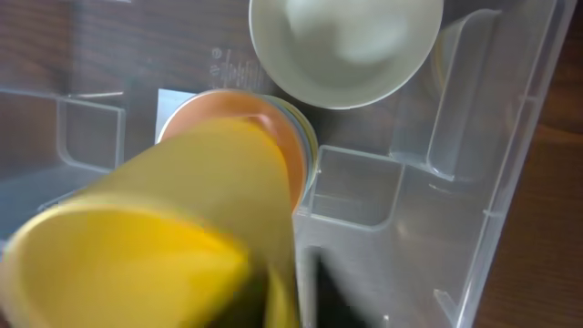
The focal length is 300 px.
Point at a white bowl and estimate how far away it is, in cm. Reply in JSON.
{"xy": [342, 49], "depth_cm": 23.1}
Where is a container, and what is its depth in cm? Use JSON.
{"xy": [405, 204], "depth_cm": 26.6}
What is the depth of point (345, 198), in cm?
27.2
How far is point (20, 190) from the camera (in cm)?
34.3
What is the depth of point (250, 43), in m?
0.26
